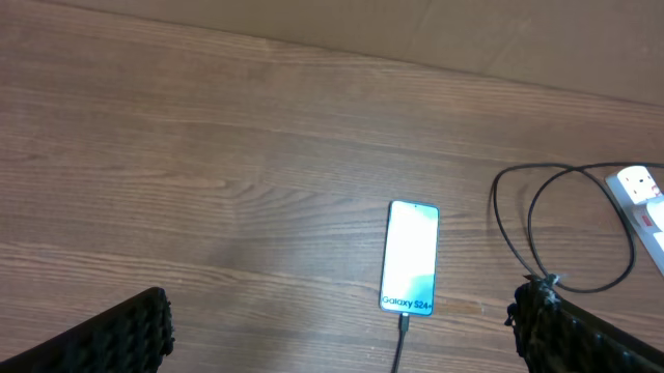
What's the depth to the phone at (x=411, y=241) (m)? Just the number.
0.492

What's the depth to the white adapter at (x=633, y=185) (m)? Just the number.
0.530

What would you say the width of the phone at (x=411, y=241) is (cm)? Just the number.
7.5

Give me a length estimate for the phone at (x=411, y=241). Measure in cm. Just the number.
15.7

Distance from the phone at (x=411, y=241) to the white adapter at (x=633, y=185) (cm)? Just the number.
37.4

